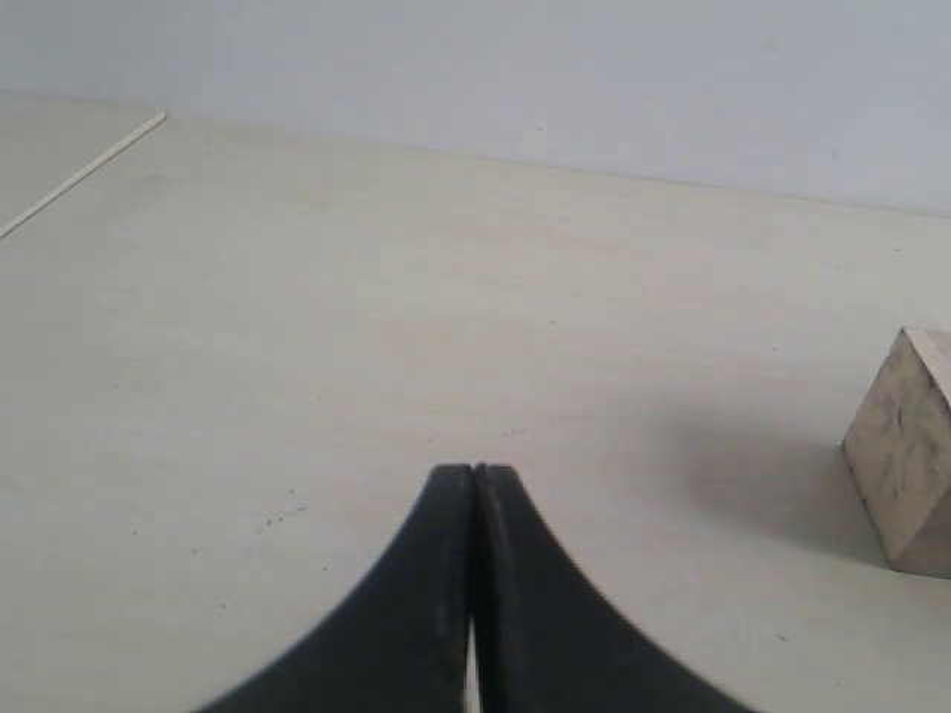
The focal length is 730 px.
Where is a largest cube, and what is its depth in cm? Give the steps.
Position in the image: (905, 452)
Opposite edges: (896, 336), (896, 569)
Span in pixels = 569 − 336 = 233 px
Physical span ≈ 10.2 cm
Depth = focal length × physical span / span in pixels = 730 × 10.2 / 233 = 32.0 cm
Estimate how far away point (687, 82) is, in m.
0.604
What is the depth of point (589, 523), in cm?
33.1
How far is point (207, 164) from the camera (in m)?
0.620
